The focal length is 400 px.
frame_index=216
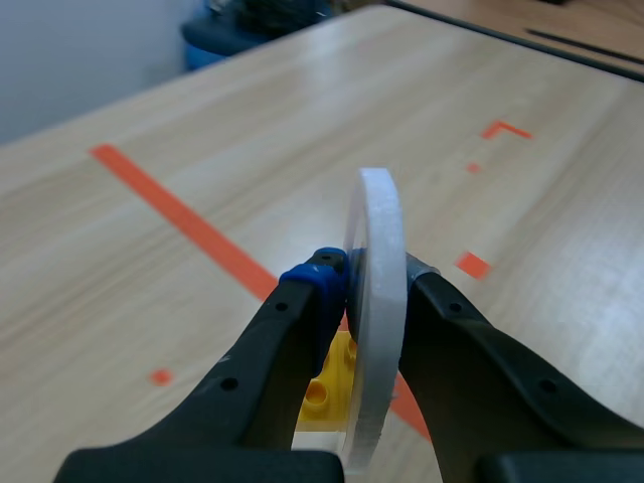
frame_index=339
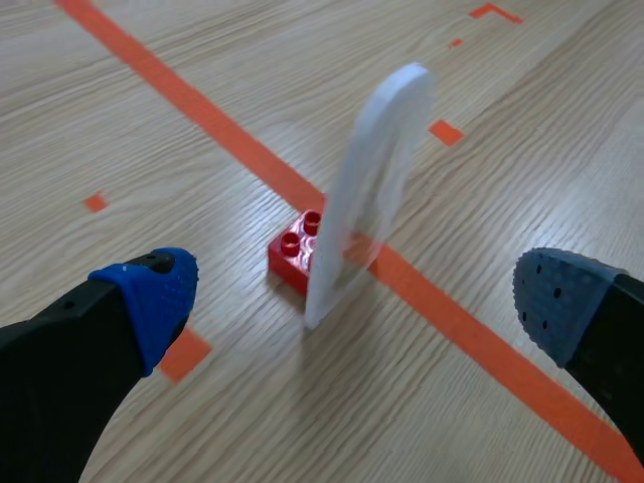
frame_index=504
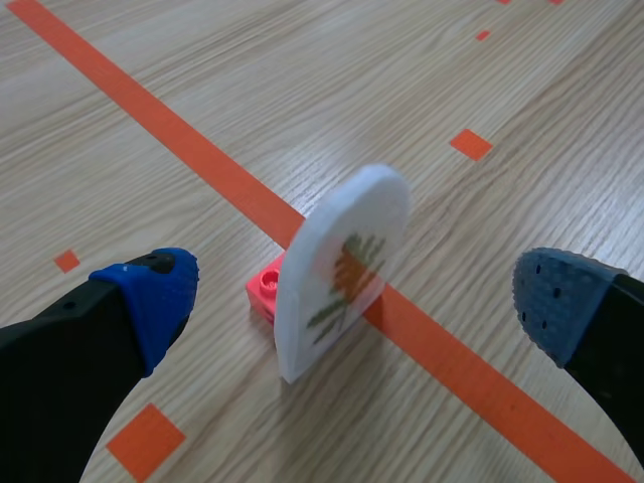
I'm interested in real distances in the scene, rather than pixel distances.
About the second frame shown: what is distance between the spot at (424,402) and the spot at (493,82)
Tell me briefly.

~26.1 centimeters

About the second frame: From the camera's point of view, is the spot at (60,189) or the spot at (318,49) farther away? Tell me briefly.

The spot at (318,49), by depth.

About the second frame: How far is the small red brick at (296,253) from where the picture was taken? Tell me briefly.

17.8 centimeters.

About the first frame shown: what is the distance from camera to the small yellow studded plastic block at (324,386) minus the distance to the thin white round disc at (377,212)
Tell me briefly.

3.9 centimeters more distance.

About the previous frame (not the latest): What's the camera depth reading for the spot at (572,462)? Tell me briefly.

Depth: 16.7 centimeters.

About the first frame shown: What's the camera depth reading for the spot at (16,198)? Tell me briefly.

About 31.1 centimeters.

